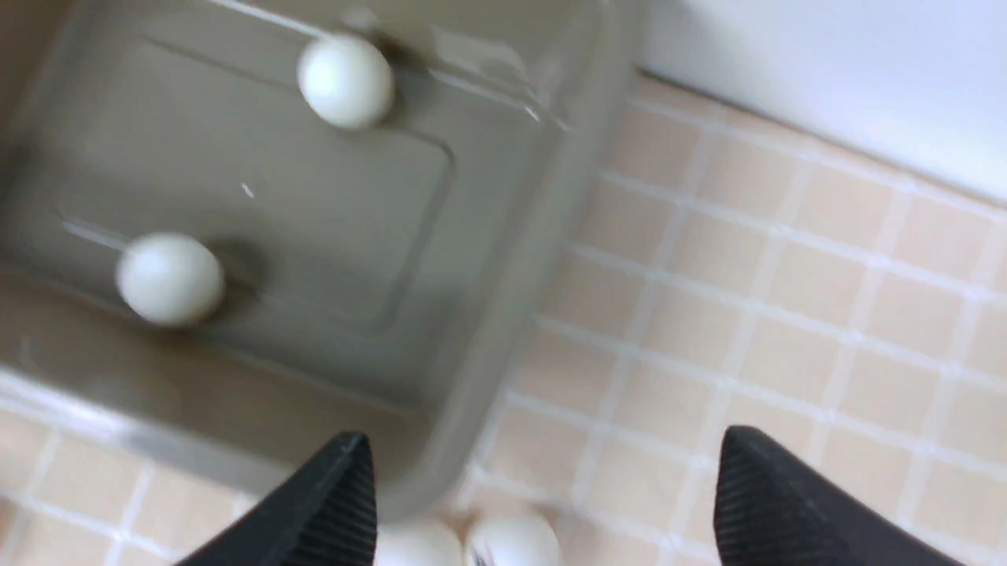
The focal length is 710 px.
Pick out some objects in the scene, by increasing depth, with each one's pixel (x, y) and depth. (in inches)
- white ball: [168, 279], 11.7 in
- white ball: [345, 79], 12.3 in

